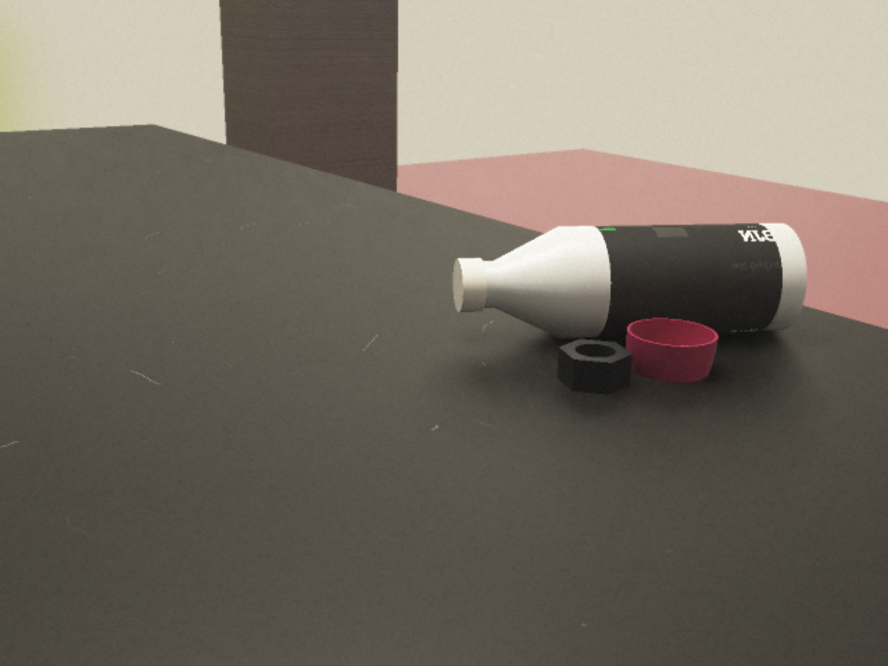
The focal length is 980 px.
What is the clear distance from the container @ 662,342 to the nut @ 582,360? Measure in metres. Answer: 0.01
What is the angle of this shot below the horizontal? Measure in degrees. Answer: 18
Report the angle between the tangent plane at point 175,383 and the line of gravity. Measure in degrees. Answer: 90
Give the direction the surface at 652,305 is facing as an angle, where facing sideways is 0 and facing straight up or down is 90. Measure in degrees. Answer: 11
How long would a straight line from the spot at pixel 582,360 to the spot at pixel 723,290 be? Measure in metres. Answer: 0.11
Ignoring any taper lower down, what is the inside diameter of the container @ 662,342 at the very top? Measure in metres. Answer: 0.04
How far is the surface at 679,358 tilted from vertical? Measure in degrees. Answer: 4
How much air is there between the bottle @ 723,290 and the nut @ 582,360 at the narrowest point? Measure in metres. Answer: 0.03
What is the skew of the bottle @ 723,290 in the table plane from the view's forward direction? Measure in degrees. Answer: 79
